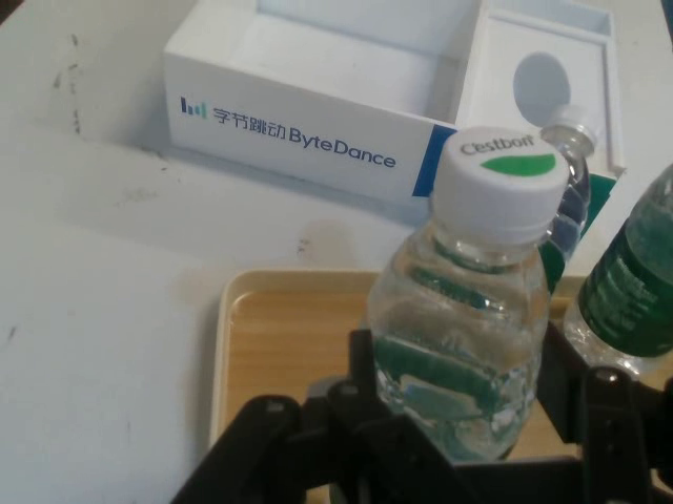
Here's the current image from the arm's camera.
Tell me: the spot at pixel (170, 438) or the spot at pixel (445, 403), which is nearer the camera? the spot at pixel (445, 403)
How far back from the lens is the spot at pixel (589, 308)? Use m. 0.364 m
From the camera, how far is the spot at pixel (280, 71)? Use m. 0.532 m
